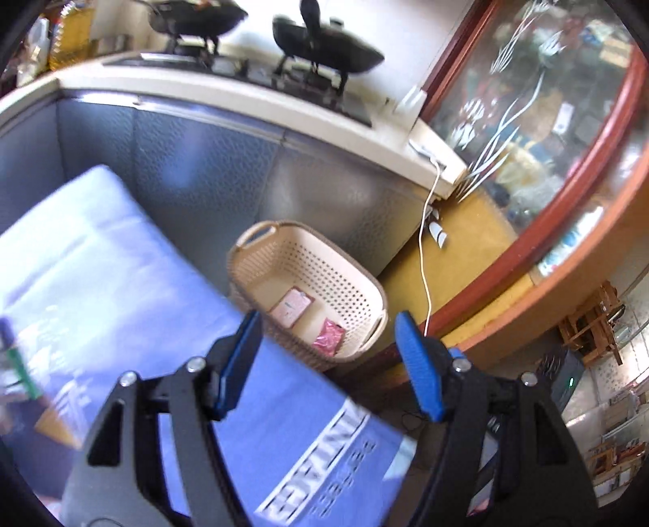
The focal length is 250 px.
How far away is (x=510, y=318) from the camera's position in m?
0.321

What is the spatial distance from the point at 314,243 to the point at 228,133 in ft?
0.981

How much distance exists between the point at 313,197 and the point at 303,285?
0.209 m

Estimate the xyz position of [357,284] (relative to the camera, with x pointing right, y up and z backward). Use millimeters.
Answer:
(61, -60, -528)

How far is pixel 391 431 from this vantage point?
0.229 meters

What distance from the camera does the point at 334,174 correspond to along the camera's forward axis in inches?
19.77

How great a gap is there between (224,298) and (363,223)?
41.5 cm

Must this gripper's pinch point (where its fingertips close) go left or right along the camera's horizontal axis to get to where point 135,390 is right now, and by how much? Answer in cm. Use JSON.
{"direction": "left", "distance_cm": 6.2}

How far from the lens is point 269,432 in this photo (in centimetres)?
18.1

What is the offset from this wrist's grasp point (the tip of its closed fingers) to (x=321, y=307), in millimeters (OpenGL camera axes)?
(-16, -86, -452)

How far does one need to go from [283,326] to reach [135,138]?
1.835 ft

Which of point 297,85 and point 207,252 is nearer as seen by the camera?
point 297,85

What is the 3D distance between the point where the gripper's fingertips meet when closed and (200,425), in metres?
0.090

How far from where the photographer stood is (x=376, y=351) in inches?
24.17

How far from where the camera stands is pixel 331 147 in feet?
1.508

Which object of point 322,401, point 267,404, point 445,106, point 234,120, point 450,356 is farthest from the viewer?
point 445,106

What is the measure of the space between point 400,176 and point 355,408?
438mm

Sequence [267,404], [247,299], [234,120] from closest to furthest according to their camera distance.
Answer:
[267,404] → [247,299] → [234,120]

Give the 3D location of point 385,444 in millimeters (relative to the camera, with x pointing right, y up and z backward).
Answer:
(64, -210, -215)

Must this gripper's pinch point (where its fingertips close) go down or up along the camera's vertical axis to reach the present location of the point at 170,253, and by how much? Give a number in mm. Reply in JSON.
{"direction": "up", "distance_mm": 37}

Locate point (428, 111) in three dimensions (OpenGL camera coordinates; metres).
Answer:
(0.343, 0.497, -0.706)

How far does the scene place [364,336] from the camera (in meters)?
0.437

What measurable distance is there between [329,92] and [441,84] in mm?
418

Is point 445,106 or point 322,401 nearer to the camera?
point 322,401

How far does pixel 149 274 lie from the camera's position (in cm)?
20.6

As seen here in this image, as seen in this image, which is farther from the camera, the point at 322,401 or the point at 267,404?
the point at 322,401

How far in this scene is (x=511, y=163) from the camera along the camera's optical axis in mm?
381
